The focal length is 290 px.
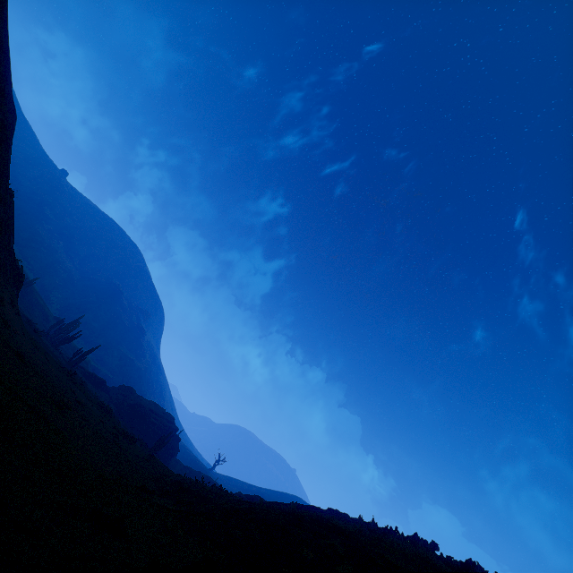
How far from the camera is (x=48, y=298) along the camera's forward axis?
2650 inches

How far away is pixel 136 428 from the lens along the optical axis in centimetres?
4050

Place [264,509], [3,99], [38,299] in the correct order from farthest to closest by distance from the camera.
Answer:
[38,299] > [3,99] > [264,509]

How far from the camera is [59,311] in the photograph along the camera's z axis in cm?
6844

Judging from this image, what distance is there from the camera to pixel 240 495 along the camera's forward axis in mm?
26344

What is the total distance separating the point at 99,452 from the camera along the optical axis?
9883 millimetres

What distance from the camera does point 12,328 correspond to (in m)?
15.3

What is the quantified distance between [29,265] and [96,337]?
73.8 feet

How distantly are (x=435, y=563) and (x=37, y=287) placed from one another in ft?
282

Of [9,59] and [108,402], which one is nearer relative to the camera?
[9,59]

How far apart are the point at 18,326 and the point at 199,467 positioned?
71664 mm

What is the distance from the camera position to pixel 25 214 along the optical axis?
77.6 metres

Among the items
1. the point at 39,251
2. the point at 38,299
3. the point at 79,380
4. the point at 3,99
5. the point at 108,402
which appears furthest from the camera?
the point at 39,251

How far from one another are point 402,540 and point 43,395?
15.0 metres

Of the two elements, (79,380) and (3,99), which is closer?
(3,99)

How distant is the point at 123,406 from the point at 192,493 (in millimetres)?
37455

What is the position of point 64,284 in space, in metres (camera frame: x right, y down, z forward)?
(-59.31, -0.60, 76.38)

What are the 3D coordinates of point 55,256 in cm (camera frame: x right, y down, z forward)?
(-6357, -827, 7900)

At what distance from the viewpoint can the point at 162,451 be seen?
44469mm

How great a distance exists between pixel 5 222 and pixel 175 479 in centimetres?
1754

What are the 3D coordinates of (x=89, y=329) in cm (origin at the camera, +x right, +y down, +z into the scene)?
(-5072, 1098, 7394)

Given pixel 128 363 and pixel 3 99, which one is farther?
pixel 128 363

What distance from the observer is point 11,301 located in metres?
17.1
